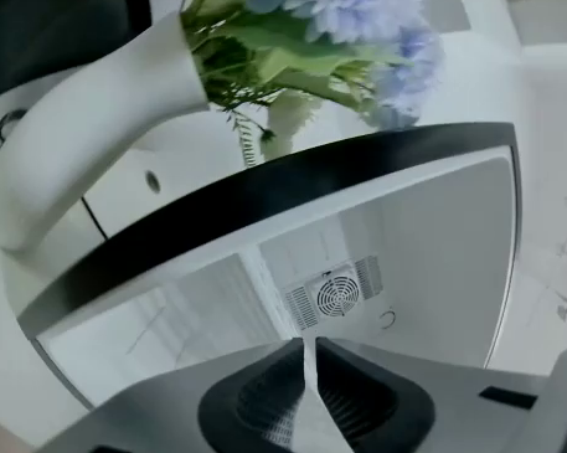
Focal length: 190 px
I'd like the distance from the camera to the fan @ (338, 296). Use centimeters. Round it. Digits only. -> 30
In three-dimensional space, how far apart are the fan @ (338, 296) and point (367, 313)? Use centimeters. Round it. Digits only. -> 8
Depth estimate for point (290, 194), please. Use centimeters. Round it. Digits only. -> 7
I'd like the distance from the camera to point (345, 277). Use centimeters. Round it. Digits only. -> 30
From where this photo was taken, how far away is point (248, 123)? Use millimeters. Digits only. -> 150
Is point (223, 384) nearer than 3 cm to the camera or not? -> No.
